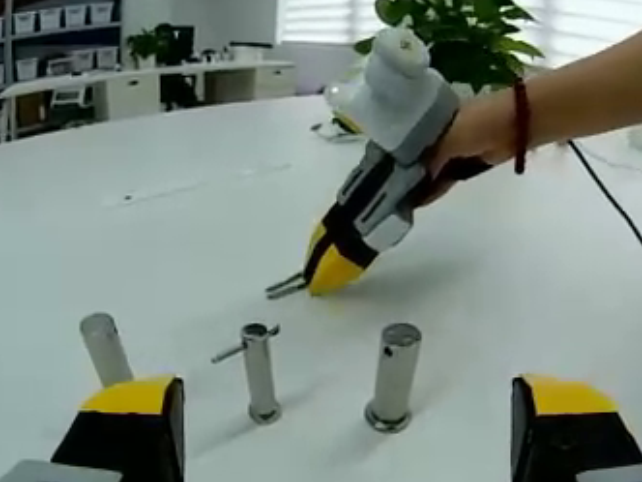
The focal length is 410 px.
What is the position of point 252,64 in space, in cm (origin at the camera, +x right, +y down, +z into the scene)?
(-58.0, -143.9, 312.1)

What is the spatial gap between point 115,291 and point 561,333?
14.20 inches

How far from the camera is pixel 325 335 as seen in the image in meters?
0.280

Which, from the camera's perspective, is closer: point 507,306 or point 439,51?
point 507,306

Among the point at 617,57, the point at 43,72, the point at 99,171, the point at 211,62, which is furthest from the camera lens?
the point at 43,72

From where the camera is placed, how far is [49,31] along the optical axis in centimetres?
348.6

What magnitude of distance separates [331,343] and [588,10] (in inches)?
94.99

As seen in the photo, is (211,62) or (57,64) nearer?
(211,62)

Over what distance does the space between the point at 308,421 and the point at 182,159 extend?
53.5 centimetres

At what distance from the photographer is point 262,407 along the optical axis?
0.683 feet

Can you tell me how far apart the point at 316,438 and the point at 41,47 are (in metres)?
5.156

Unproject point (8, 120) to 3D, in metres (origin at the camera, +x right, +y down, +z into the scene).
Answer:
(-2.970, -1.033, 2.897)

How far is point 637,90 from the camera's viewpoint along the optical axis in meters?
0.188

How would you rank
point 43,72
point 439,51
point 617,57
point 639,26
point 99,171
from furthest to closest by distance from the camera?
point 43,72, point 639,26, point 439,51, point 99,171, point 617,57

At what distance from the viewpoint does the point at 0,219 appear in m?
0.411

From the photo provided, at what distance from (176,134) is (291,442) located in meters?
0.749

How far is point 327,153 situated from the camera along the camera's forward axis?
691 mm

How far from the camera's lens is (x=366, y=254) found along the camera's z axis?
298 millimetres

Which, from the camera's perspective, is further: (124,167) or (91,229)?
(124,167)

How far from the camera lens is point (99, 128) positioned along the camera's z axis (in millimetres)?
870

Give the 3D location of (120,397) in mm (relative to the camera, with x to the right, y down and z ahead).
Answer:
(-52, 42, 92)

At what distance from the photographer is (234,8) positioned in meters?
4.494

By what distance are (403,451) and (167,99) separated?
373.1 centimetres
